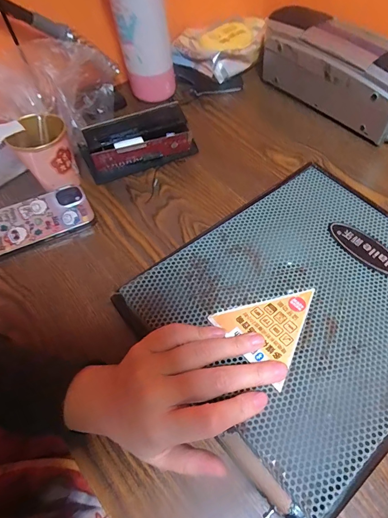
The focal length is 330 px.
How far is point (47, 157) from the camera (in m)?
0.382
